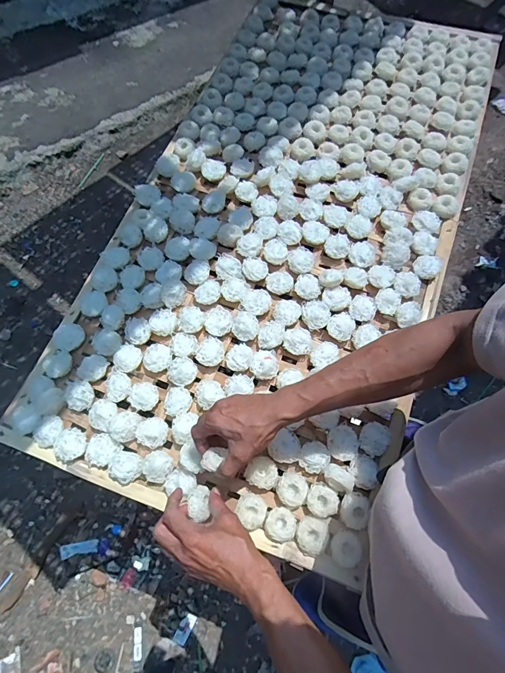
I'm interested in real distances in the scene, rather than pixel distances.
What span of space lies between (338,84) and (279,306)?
51.9 cm

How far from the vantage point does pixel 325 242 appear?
65.0cm

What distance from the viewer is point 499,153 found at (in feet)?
5.12

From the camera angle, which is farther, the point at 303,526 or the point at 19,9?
the point at 19,9

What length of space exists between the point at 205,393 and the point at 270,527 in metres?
0.21

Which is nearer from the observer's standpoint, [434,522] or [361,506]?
[434,522]

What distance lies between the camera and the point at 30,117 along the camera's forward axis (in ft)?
5.42

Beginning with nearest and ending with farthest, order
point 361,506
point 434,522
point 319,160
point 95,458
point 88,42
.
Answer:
point 434,522 < point 361,506 < point 95,458 < point 319,160 < point 88,42

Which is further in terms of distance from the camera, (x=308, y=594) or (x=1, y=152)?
(x=1, y=152)

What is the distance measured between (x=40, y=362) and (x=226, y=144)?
532mm

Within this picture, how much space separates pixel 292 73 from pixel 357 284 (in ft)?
1.71

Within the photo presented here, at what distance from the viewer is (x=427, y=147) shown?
70.1cm

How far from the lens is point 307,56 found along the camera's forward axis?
79.8cm

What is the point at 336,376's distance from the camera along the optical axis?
1.417ft

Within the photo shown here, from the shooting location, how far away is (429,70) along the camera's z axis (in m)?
0.74

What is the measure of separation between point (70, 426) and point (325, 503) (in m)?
0.41

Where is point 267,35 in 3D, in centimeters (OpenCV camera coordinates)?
(3.6, -67.6, 82.6)

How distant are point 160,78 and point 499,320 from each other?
2.02 meters

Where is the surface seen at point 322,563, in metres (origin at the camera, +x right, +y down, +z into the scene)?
(0.098, 0.314, 0.509)

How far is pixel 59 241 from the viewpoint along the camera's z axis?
5.159 feet

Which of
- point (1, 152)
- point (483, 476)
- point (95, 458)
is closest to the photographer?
point (483, 476)

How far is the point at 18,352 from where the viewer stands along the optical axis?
4.605 ft

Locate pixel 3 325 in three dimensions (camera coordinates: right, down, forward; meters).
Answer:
(-0.929, -0.042, 1.444)
